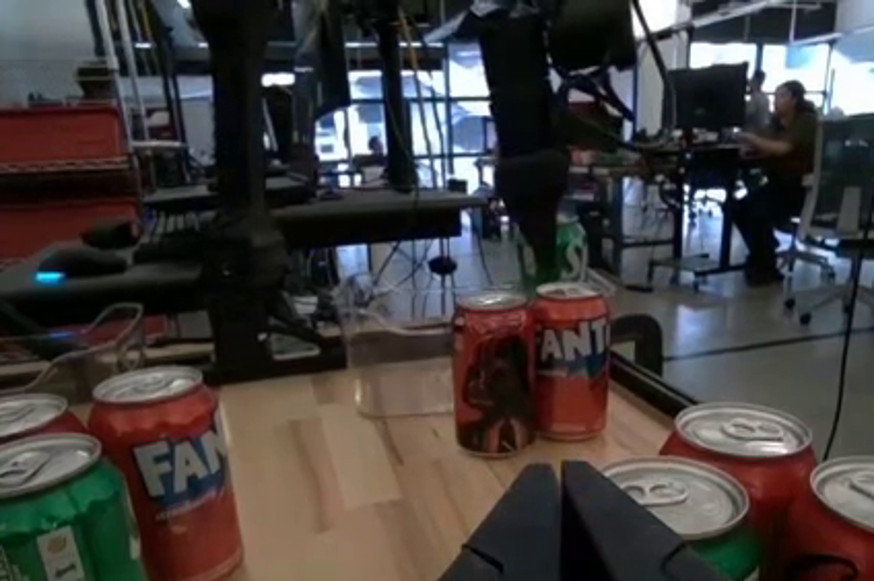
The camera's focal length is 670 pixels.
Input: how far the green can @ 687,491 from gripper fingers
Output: 5.6 in
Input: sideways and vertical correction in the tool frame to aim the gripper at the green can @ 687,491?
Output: right 2.5 in, then down 2.5 in
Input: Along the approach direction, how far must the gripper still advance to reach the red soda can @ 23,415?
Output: 7.9 in
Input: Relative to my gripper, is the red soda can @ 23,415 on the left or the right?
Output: left
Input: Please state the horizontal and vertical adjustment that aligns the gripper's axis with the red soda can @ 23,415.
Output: left 9.1 in, then down 3.0 in
